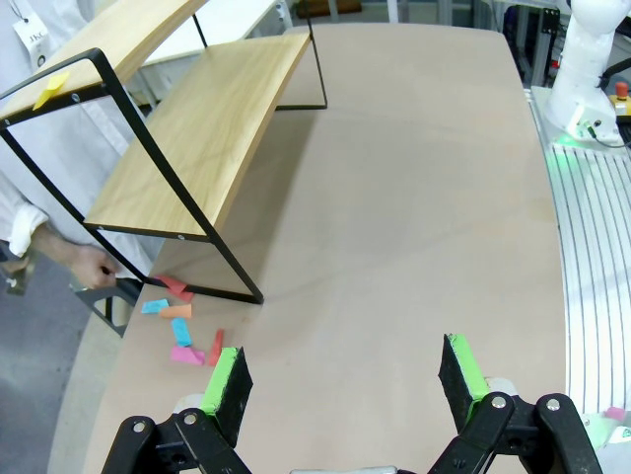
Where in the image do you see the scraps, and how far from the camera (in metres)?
(183,327), 0.461 metres

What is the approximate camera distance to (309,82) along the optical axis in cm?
71.8

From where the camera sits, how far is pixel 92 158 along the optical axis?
551mm

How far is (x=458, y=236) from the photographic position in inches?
18.18

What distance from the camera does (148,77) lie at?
110.1 centimetres

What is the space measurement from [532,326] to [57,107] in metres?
0.530

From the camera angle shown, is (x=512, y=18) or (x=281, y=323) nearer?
(x=281, y=323)

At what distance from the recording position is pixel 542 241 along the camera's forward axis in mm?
433

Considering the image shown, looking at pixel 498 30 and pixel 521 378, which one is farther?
pixel 498 30

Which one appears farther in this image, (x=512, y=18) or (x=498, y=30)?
(x=512, y=18)

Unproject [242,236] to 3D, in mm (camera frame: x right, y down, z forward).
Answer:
(-118, -10, 525)

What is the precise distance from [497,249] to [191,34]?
119.5 cm

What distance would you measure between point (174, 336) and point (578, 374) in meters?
0.625

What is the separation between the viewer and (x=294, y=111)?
2.189 feet

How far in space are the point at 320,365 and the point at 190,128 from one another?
339mm

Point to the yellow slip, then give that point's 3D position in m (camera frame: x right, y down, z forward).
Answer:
[52,90], at (-0.200, -0.114, 0.195)

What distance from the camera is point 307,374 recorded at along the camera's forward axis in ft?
1.310

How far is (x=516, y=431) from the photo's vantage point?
82 millimetres

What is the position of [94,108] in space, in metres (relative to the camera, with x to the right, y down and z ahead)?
(-0.415, -0.247, 0.531)
